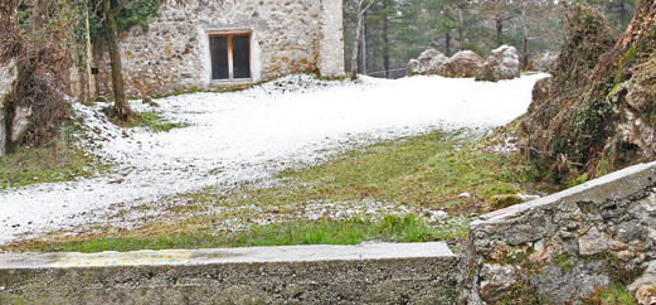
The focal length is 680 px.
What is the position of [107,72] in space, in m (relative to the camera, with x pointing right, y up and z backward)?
(-6.42, 2.32, -20.42)

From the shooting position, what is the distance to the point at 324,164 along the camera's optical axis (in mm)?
11731

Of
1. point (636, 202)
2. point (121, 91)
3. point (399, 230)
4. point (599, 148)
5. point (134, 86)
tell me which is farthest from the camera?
point (134, 86)

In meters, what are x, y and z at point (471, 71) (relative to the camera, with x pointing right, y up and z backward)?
(4.74, 2.67, -22.27)

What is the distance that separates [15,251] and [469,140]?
811 cm

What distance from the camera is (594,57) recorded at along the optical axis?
9.47 meters

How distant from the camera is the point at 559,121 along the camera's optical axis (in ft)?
28.7

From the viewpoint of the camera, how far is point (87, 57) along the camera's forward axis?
59.2 ft

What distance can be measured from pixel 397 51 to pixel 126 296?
3614cm

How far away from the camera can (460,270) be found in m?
4.69

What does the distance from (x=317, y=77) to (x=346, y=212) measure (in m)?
14.6

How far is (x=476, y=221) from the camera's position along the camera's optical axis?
4.69 meters

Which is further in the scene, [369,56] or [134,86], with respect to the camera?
[369,56]

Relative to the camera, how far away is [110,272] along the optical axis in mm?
4804

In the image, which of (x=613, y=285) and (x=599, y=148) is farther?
(x=599, y=148)

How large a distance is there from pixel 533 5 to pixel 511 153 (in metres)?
22.6

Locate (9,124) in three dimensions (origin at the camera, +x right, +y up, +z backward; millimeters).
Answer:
(-5576, 484, -12305)

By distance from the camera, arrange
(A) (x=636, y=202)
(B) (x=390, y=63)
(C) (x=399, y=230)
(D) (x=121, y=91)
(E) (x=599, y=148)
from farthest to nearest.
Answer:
1. (B) (x=390, y=63)
2. (D) (x=121, y=91)
3. (E) (x=599, y=148)
4. (C) (x=399, y=230)
5. (A) (x=636, y=202)

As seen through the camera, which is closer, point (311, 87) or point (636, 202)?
point (636, 202)

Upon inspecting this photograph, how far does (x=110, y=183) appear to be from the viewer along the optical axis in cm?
1111

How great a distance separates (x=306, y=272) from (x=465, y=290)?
3.68 feet

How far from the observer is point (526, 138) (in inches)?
395

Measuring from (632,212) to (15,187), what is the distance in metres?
9.27
